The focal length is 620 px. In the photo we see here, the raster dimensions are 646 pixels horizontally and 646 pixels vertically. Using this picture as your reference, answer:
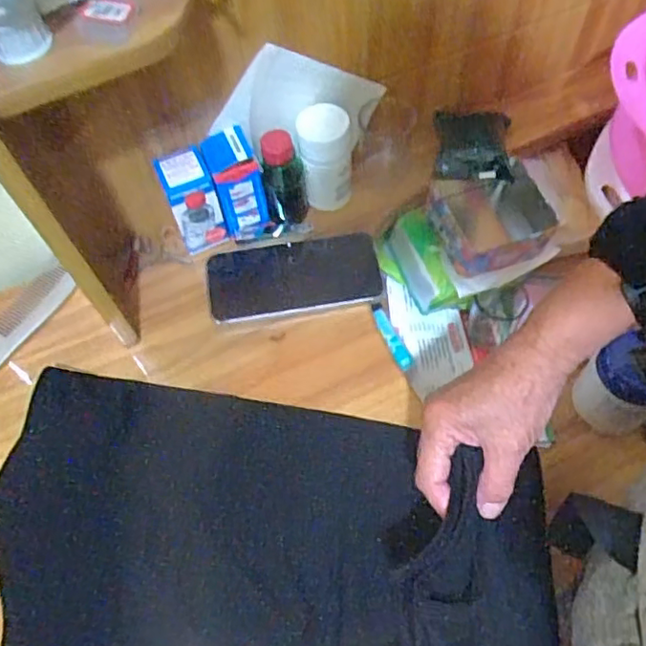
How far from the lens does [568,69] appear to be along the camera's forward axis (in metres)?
0.706

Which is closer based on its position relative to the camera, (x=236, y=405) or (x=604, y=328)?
(x=604, y=328)

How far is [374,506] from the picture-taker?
0.482 m

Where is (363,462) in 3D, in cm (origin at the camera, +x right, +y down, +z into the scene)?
(3.3, 11.3, 49.9)

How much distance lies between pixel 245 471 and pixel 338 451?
3.14 inches

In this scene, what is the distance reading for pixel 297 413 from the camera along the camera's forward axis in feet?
1.714

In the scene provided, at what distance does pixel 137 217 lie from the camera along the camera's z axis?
58.5cm

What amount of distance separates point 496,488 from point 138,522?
11.32 inches

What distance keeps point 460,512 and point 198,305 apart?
12.24 inches

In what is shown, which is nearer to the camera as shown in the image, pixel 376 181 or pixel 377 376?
pixel 377 376

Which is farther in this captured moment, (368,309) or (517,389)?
(368,309)

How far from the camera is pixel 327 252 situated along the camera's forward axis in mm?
601

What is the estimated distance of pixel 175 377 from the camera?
54.5 cm

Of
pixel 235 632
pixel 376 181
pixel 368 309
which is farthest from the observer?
pixel 376 181

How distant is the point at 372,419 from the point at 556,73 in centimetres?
47.0

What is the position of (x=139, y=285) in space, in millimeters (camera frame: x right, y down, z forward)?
(-178, -36, 595)

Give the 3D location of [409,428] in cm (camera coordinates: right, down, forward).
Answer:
(7.2, 8.8, 51.2)

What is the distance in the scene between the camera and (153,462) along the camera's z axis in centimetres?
51.9

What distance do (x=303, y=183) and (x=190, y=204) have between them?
11.8cm

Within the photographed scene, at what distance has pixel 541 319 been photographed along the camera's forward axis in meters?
0.393

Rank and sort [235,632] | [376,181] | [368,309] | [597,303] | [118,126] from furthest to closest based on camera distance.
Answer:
[376,181] → [368,309] → [118,126] → [235,632] → [597,303]

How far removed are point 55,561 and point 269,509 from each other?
0.174 metres

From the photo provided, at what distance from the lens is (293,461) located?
510 mm
